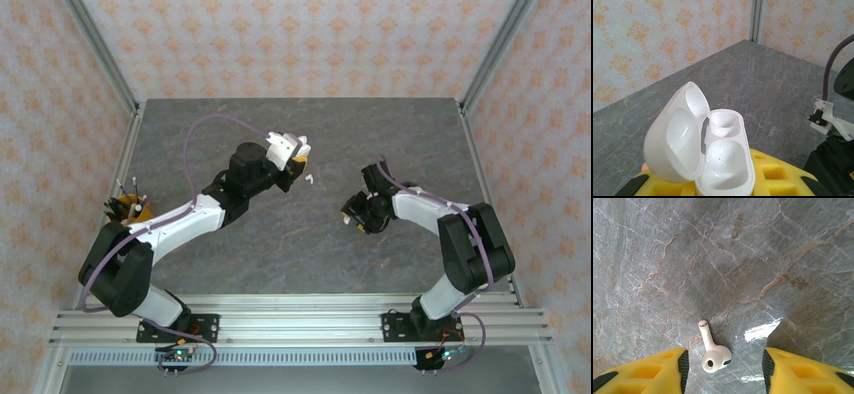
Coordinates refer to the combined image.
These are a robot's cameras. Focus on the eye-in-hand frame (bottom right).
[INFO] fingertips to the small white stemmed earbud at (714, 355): 0.009 m
